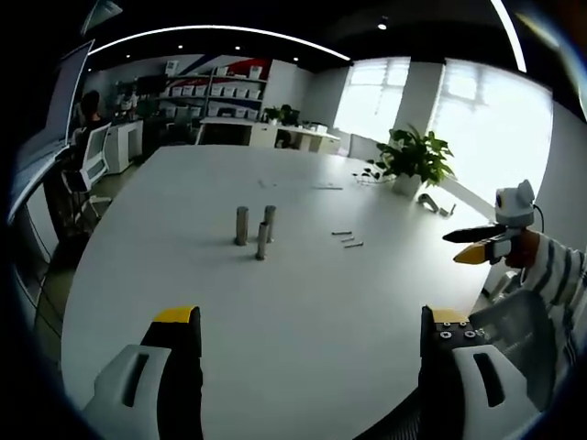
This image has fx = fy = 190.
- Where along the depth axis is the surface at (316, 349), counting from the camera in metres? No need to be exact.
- 0.2 meters
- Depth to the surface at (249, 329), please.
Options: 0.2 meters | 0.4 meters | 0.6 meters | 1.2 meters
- 0.2 meters
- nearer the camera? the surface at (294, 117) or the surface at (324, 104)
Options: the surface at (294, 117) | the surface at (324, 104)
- the surface at (294, 117)
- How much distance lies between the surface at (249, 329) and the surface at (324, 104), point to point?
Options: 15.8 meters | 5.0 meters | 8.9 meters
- 5.0 meters
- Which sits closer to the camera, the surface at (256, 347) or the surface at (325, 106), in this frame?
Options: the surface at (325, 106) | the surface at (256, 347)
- the surface at (256, 347)
